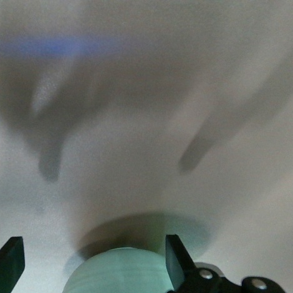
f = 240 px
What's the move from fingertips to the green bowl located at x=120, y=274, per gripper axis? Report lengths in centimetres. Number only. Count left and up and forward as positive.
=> [-1.8, -4.0, 2.0]
